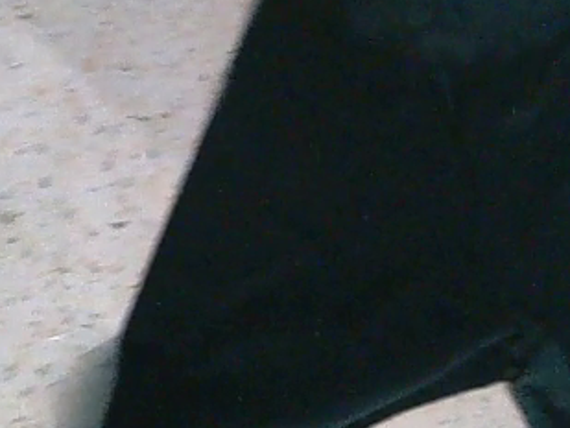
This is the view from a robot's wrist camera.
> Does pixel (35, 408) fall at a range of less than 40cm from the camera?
Yes
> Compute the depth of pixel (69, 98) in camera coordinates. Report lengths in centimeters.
22.2cm
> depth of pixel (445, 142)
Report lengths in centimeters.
30.6cm
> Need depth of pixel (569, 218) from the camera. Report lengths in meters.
0.356m
